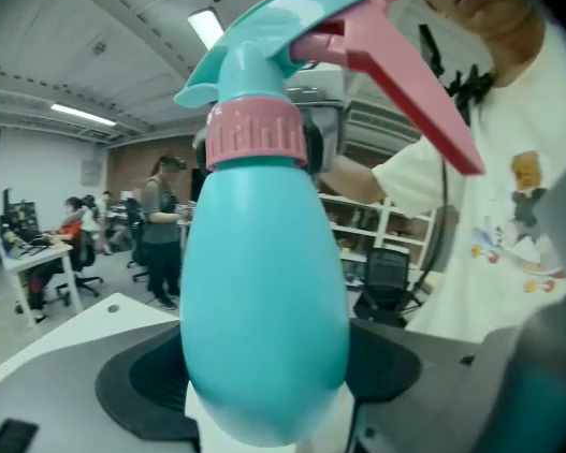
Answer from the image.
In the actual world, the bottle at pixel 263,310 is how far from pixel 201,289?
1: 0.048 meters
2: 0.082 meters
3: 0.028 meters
3
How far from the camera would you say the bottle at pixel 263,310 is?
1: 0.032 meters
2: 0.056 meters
2
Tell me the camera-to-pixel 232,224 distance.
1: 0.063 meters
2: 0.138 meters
1
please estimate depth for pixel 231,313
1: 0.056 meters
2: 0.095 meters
1
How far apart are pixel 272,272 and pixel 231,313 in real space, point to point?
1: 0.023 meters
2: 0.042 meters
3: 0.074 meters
1
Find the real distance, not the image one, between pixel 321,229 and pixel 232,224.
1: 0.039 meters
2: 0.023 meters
1
